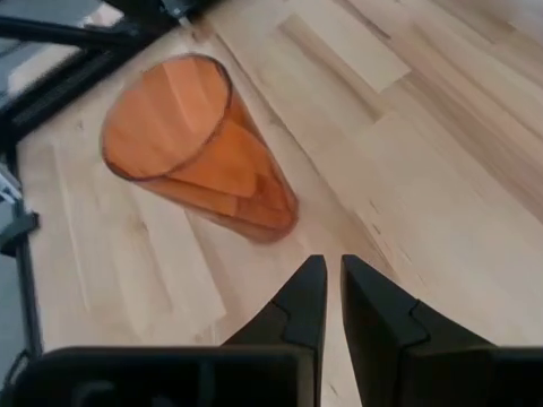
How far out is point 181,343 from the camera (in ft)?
1.093

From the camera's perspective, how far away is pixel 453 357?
45mm

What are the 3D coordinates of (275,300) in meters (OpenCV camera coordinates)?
(0.001, 0.020, 0.076)

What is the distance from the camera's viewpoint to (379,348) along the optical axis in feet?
0.236

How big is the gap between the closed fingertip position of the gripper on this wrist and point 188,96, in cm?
19.3

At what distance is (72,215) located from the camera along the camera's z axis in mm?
458

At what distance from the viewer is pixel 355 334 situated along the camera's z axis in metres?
0.090

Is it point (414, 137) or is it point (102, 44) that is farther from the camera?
point (102, 44)

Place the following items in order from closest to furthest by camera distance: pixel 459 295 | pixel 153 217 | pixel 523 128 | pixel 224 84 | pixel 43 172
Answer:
pixel 224 84 < pixel 459 295 < pixel 523 128 < pixel 153 217 < pixel 43 172

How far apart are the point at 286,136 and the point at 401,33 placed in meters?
0.166

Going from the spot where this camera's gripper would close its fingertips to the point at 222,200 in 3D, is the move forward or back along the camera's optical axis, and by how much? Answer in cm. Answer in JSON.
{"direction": "forward", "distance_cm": 13.8}

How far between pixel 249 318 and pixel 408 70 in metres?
0.284

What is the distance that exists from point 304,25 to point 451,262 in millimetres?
327

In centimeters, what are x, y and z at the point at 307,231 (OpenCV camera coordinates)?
(3.3, 2.5, 33.0)

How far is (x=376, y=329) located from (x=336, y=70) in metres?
0.366

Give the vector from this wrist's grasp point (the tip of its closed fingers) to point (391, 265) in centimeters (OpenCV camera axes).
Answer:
(7.8, 3.1, 18.1)

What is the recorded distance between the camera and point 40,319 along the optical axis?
1.346ft

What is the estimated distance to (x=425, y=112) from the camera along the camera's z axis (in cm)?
33.2

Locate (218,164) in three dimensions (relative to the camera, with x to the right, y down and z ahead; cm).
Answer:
(-3.0, -2.3, 22.1)

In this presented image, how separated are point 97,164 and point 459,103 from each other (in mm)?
423

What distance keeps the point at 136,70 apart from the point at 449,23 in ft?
1.342

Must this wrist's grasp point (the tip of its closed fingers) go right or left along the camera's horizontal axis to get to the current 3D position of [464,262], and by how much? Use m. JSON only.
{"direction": "right", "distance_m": 0.128}

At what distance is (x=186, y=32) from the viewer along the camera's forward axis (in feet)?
1.719

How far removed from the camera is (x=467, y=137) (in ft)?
1.005

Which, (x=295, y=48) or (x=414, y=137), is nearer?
(x=414, y=137)

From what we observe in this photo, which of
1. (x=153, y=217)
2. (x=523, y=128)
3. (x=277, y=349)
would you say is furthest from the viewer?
(x=153, y=217)

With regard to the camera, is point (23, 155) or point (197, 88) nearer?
point (197, 88)
